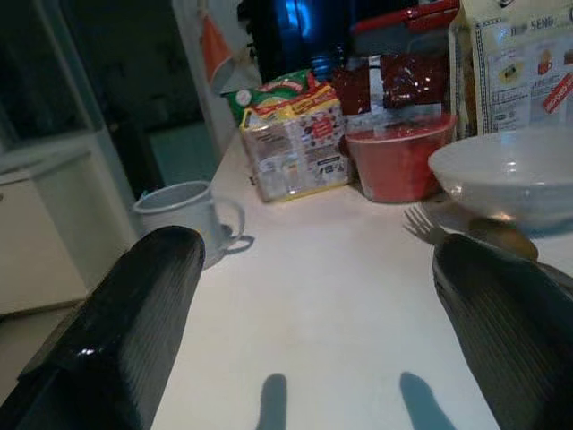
<question>how far the point at 277,178 from the point at 534,302
1: 22 cm
2: 45 cm</question>
<answer>2</answer>
<question>how far the point at 500,309 from the point at 427,121
1: 41 cm
2: 69 cm</question>
<answer>1</answer>
<question>how far the point at 171,359 from the point at 377,354
1: 18 cm
2: 6 cm
3: 10 cm
4: 3 cm</question>
<answer>1</answer>
<question>Given 10 cm, is the point at 500,309 nearer the camera than that?
1: Yes
2: No</question>
<answer>1</answer>
